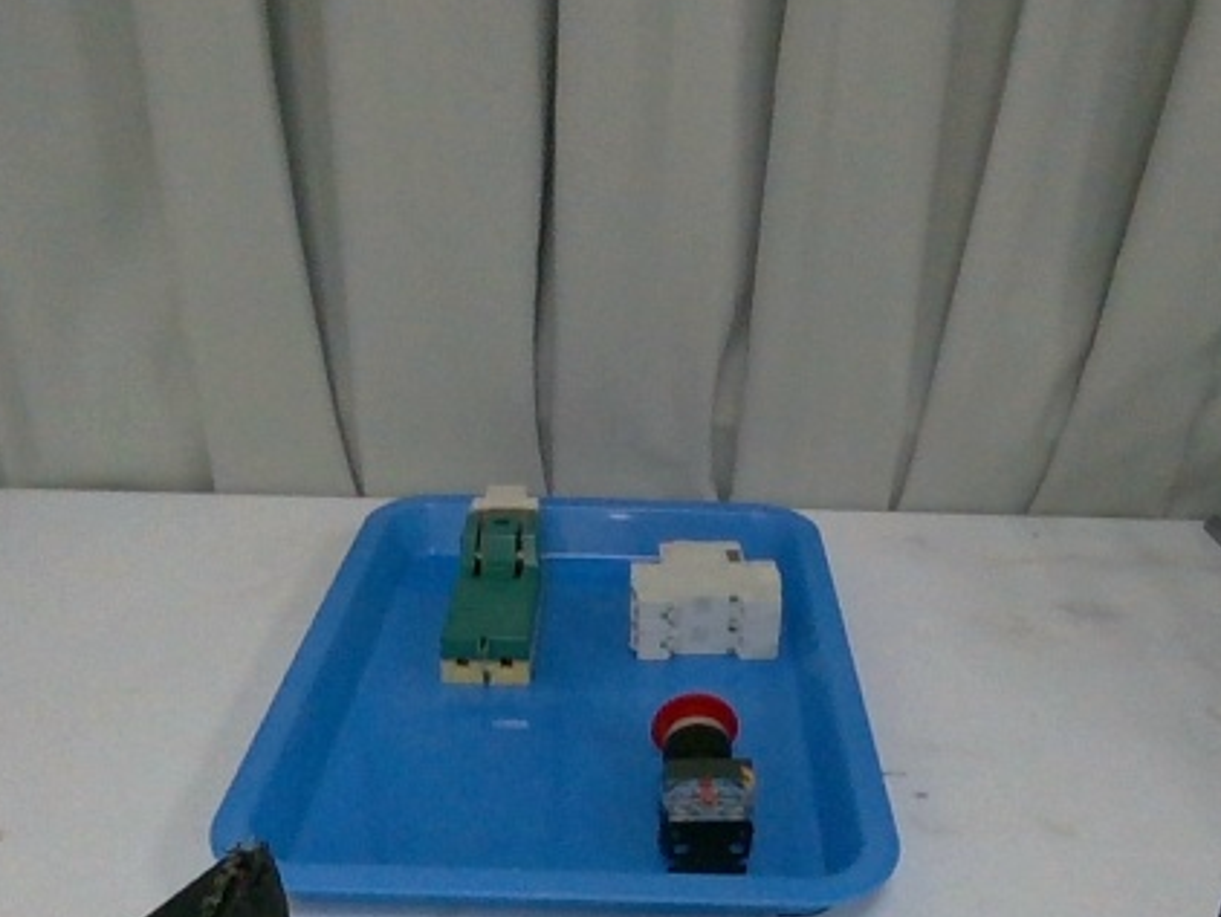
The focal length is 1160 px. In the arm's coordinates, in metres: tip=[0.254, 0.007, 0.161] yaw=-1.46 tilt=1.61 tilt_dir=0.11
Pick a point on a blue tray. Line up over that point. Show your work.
Blue tray: pixel (400, 779)
Spot straight below the gripper: below the image
Offset right in the image ≈ -0.103 m
Offset up in the image ≈ 0.342 m
Image right, in the arm's axes = (cos(yaw), sin(yaw)) = (cos(-1.46), sin(-1.46)) = (0.111, -0.994)
Image up, in the arm's axes = (-sin(yaw), cos(yaw)) = (0.994, 0.111)
Move = offset right · image right + offset up · image up = -0.103 · (0.111, -0.994) + 0.342 · (0.994, 0.111) = (0.329, 0.140) m
Target = tip + move = (0.254, 0.007) + (0.329, 0.140) = (0.583, 0.147) m
Length of the move = √(0.329² + 0.140²) = 0.358 m
Lined up already (within 0.02 m)? 0.358 ≥ 0.02, so no
